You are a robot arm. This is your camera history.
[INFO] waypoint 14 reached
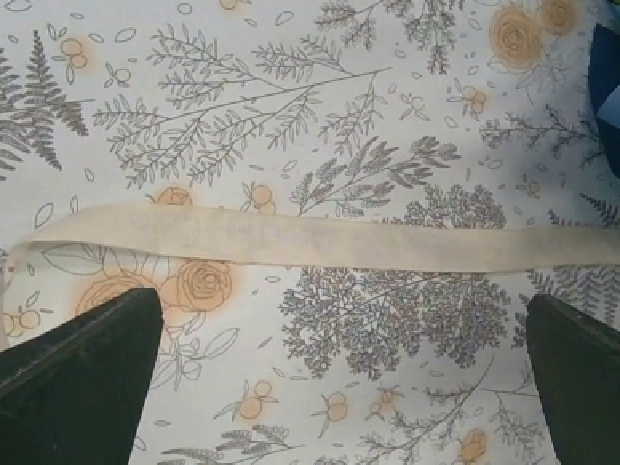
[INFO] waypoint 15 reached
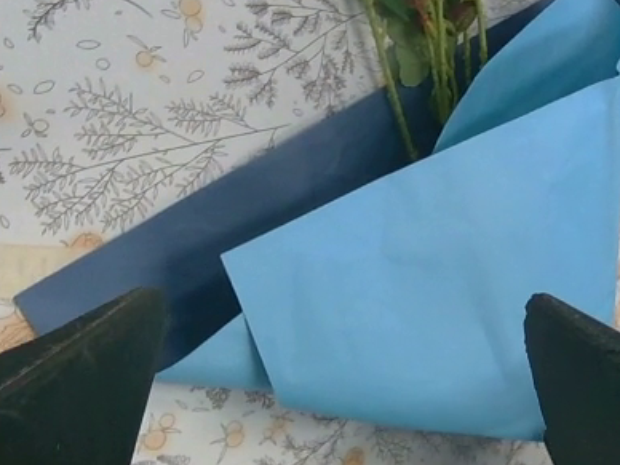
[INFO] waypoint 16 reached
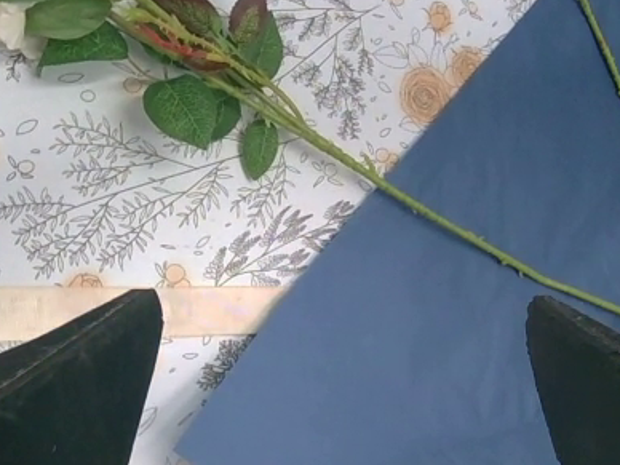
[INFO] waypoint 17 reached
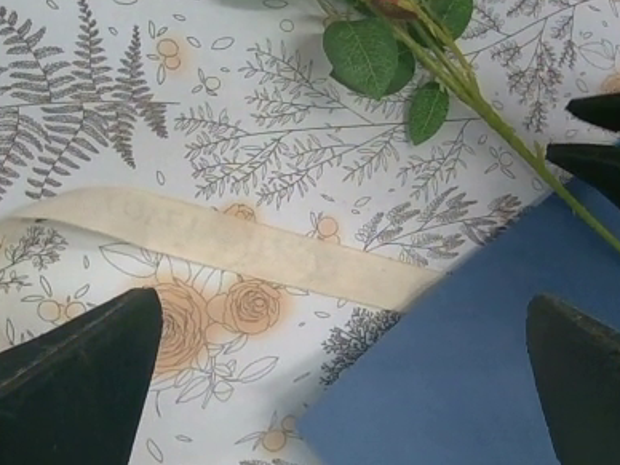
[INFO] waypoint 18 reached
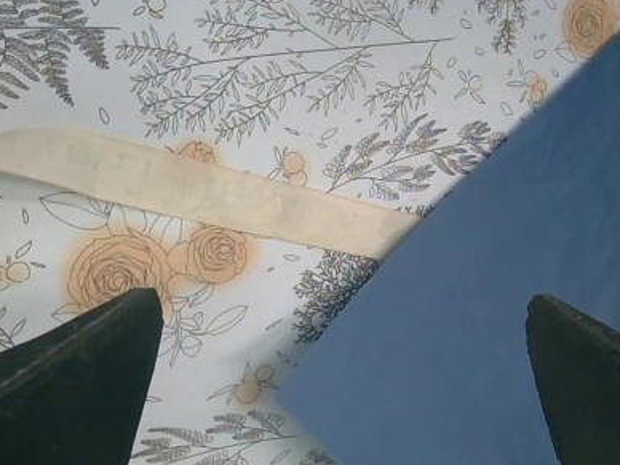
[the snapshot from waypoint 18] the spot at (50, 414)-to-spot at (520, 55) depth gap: 22 cm
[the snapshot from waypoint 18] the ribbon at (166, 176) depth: 26 cm
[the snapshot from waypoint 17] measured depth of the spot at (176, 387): 29 cm
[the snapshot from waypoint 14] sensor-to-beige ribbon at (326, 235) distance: 33 cm
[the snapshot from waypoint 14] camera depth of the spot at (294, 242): 32 cm
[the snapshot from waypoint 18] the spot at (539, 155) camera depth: 33 cm
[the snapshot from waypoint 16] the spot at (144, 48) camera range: 32 cm
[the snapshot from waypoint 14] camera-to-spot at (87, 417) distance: 11 cm
